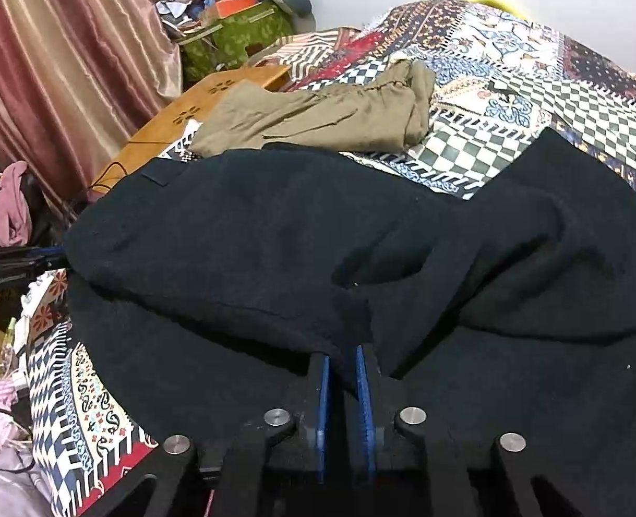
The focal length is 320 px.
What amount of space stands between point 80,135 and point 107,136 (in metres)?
0.148

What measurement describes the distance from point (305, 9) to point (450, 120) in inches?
60.08

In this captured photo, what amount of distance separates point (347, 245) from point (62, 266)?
12.28 inches

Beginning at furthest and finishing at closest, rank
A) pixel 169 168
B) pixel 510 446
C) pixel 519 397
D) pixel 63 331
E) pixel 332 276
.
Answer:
pixel 169 168 > pixel 63 331 > pixel 332 276 > pixel 519 397 > pixel 510 446

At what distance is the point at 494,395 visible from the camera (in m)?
0.114

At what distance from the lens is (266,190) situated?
0.746ft

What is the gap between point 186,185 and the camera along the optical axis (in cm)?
27.1

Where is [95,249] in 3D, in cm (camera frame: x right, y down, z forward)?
(-20.9, -1.2, 25.2)

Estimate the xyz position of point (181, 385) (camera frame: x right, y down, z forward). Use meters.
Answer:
(-0.068, 0.061, 0.140)

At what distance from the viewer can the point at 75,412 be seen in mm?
137

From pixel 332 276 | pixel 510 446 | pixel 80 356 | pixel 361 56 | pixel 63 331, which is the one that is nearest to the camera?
pixel 510 446

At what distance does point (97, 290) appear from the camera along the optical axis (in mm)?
226

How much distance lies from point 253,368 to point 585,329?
16.7cm

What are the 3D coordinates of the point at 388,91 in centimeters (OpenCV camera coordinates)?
(7.5, -18.6, 31.8)

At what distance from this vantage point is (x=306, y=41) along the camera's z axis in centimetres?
89.2

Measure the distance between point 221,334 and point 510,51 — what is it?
0.595 meters

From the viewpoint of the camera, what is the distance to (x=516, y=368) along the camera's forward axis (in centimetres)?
12.1

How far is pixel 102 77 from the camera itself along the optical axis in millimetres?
1153

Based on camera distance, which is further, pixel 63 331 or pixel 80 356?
pixel 63 331

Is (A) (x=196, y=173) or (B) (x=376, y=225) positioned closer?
(B) (x=376, y=225)

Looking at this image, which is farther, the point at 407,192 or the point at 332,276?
the point at 407,192

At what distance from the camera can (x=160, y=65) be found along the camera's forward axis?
4.426ft

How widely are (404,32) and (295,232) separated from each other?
1.752ft
